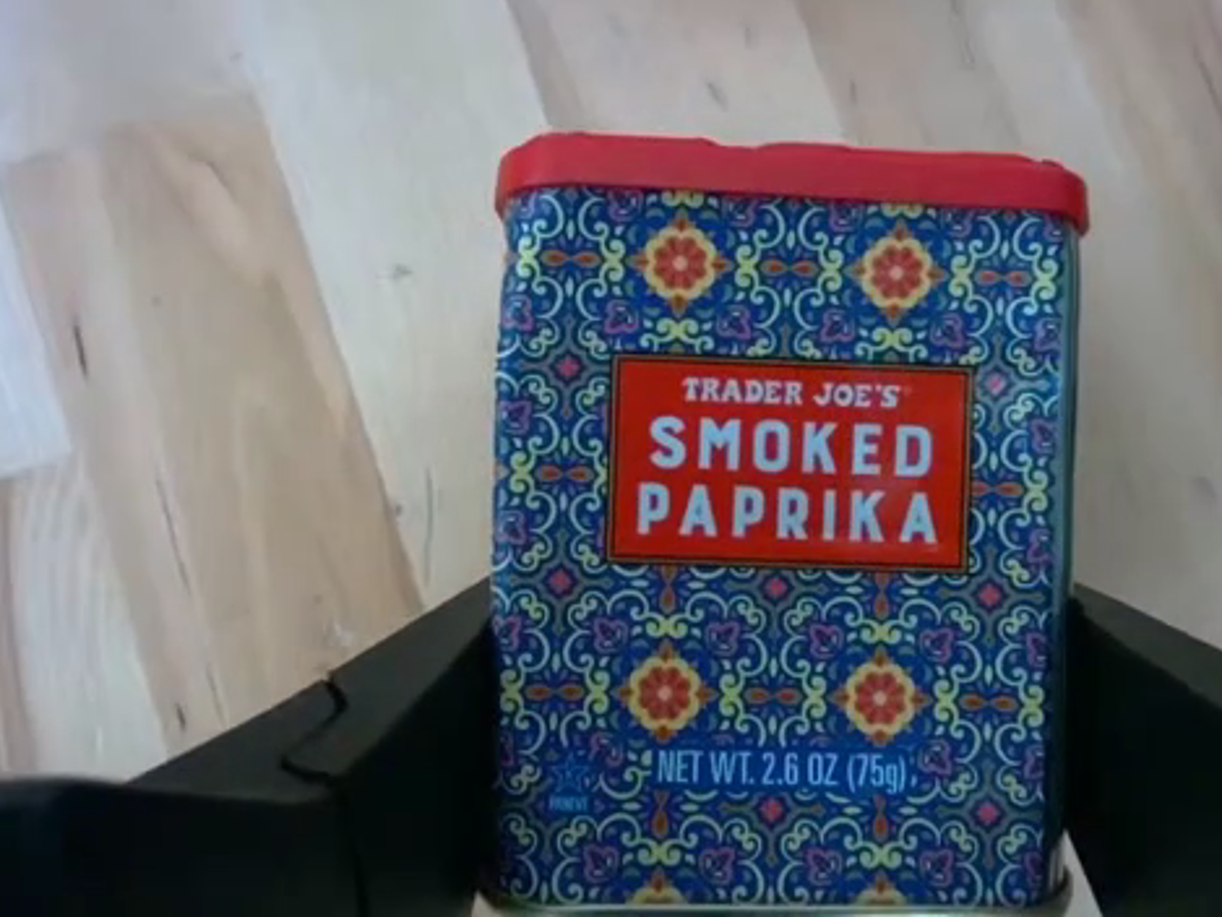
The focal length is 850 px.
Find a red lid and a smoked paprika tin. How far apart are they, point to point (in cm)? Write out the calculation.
Red lid: pixel (795, 173), depth ≈ 8.3 cm
Smoked paprika tin: pixel (785, 501), depth ≈ 8.3 cm
Offset across the image ≈ 3.2 cm
Depth offset = 8.3 − 8.3 = 0.0 cm
Straight-line distance = √(offset across the image² + depth offset²) = √(3.2² + 0.0²) = 3.2 cm
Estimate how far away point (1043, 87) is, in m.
0.143
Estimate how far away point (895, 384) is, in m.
0.083
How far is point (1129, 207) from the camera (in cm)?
14.2
